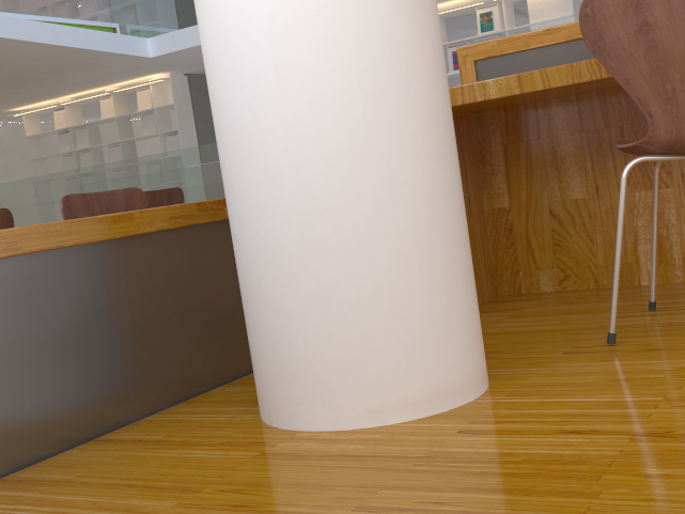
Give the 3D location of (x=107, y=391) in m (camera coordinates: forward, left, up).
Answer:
(1.82, 0.45, -0.26)

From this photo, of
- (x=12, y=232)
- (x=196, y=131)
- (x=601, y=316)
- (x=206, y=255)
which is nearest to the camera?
(x=12, y=232)

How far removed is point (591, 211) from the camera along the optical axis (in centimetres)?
269

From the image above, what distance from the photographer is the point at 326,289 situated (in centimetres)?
154

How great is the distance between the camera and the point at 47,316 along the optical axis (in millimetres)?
1716

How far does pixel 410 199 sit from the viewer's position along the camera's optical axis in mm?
1555

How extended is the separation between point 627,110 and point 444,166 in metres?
1.19

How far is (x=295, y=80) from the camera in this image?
1.52 m

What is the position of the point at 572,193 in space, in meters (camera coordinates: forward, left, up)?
(2.71, -0.66, 0.18)

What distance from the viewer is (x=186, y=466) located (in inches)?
58.6

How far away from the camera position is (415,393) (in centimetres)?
156

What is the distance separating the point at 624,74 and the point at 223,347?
103cm

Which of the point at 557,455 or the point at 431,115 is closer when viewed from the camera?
the point at 557,455

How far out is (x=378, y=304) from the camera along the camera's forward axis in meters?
1.54

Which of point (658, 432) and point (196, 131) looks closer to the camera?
point (658, 432)

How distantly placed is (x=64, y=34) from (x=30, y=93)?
2.67m

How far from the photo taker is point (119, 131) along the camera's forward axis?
42.5ft

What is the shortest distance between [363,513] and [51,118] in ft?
50.2

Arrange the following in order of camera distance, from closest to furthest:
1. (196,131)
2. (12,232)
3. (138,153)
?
(12,232) → (196,131) → (138,153)

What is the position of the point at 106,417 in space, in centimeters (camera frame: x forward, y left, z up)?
(182, 45, -31)

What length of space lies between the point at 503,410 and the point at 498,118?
4.70 ft

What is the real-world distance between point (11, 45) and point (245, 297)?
350 inches

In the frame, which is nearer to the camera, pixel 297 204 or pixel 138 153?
pixel 297 204
